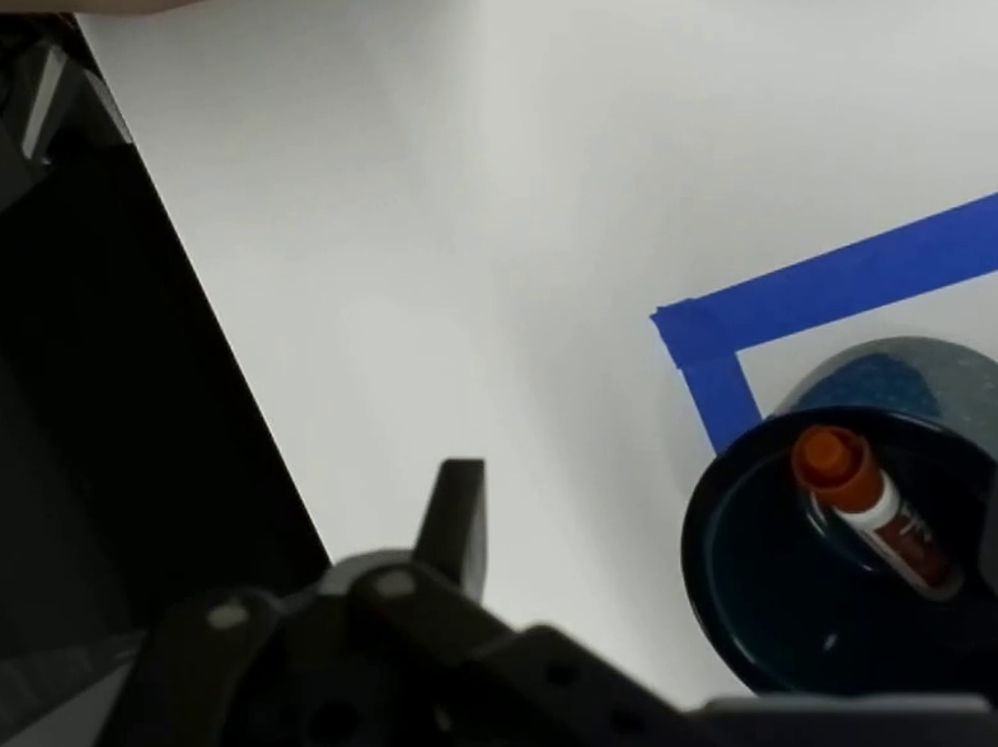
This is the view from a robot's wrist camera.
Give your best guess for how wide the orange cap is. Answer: 1.8 centimeters
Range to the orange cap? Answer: 22.7 centimeters
